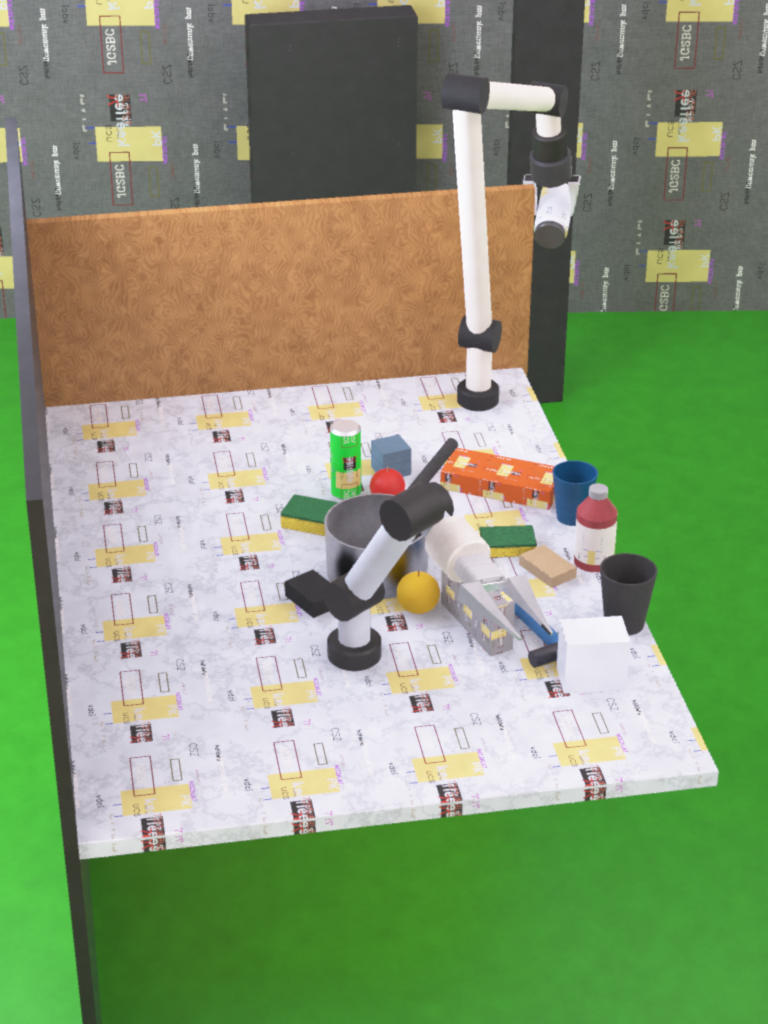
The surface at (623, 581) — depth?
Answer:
3.23 m
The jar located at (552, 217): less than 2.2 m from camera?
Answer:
no
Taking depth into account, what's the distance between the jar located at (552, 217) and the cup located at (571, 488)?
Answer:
0.82 m
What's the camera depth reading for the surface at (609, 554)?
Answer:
3.34 m
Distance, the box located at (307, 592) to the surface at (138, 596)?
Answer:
0.28 m
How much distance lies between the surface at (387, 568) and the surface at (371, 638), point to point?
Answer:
0.18 m
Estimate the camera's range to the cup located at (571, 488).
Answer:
3.42 m
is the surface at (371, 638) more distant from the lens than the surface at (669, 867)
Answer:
no
